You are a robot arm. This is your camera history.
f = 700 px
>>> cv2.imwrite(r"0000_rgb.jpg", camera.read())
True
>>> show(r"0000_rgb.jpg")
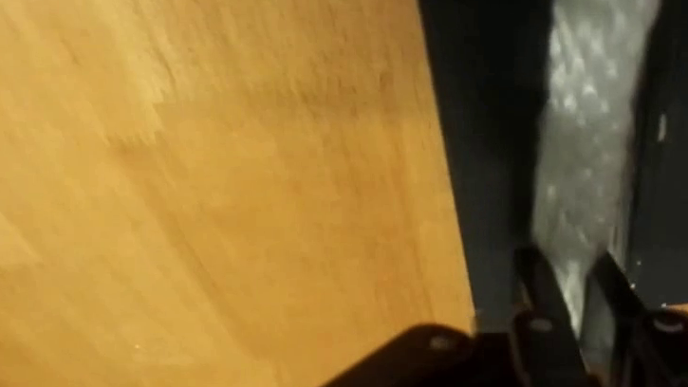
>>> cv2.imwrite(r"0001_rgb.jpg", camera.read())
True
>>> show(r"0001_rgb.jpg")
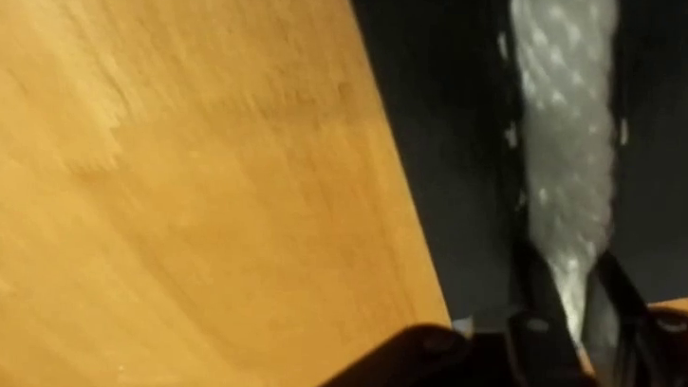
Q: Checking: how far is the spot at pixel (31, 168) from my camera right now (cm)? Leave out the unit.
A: 24.2
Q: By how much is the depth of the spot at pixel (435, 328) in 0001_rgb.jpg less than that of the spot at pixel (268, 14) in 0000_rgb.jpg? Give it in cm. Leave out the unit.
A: 8.1
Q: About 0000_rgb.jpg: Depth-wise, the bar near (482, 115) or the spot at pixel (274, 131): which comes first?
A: bar near (482, 115)
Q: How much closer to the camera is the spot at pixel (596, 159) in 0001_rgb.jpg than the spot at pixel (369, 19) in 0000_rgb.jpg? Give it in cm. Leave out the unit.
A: 5.8
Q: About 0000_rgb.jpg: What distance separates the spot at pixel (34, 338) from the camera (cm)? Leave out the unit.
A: 34.8
